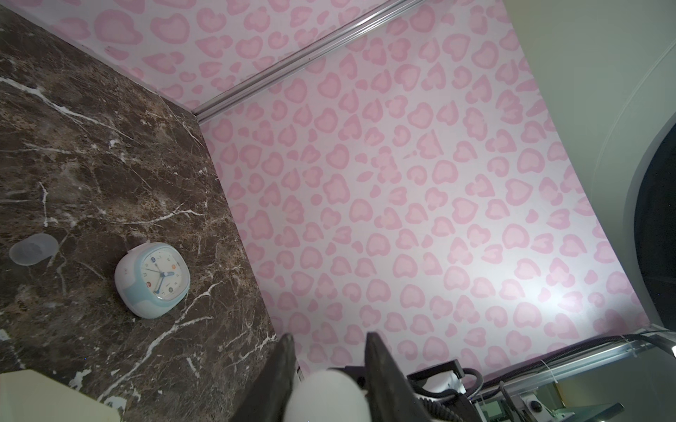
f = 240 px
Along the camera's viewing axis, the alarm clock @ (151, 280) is 349 millimeters out.
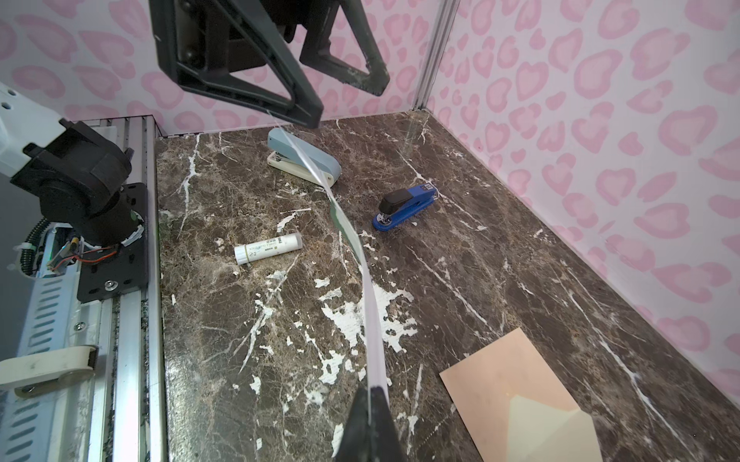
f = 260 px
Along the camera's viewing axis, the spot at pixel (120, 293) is 333 millimeters out.
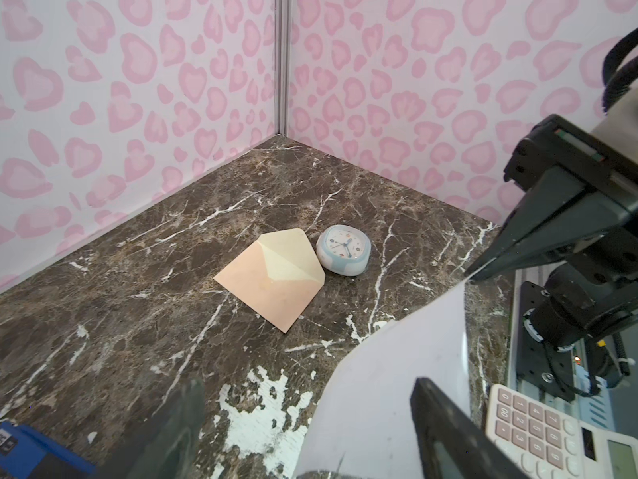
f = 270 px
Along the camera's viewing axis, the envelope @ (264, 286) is 462 millimeters out.
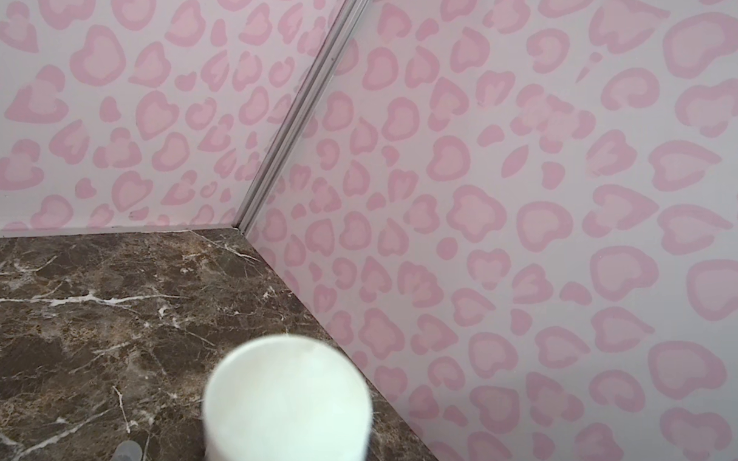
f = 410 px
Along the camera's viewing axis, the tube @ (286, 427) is 51 millimeters out.
